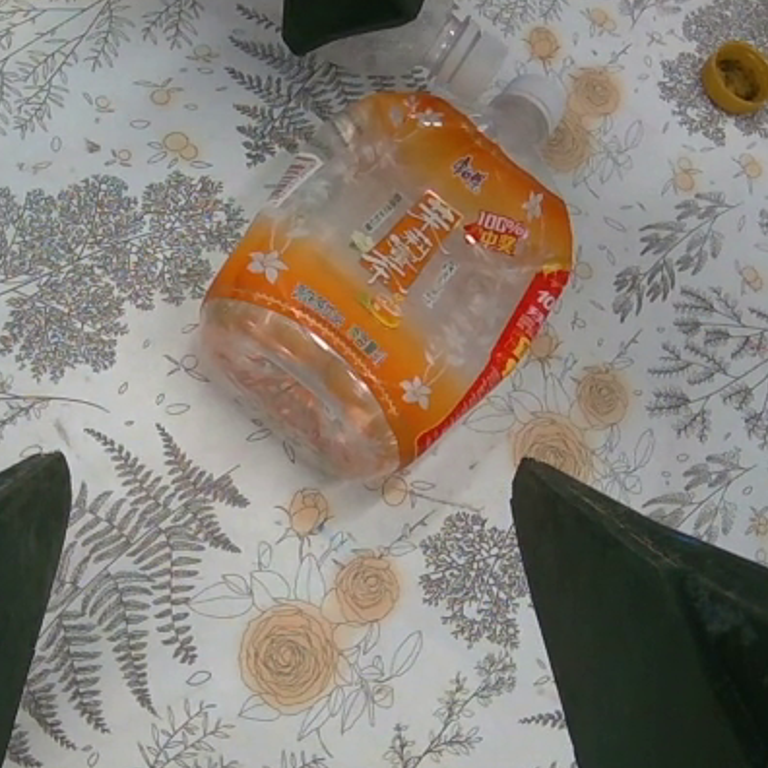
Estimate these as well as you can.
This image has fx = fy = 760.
From this photo, how wide is the bottle at (402,266), in cm? Number only.
Answer:
11.5
What's the depth to the bottle at (402,266), in cm? Number only.
Answer:
28.9
